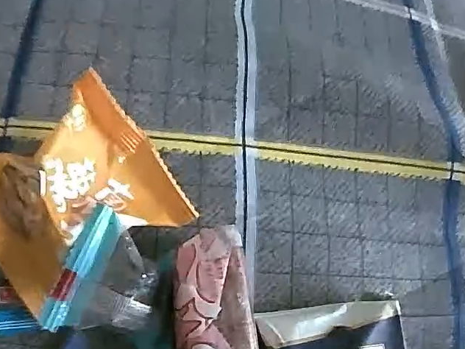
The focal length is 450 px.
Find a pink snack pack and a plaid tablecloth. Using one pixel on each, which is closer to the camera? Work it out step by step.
Pink snack pack: pixel (215, 311), depth ≈ 14.4 cm
Plaid tablecloth: pixel (282, 13), depth ≈ 21.6 cm
Compare the depths: 14.4 < 21.6
Closer: pink snack pack
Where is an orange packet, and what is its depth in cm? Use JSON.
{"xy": [68, 190], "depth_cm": 14.3}
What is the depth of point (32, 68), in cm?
18.6
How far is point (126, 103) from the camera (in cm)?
18.9
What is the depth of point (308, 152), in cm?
19.7
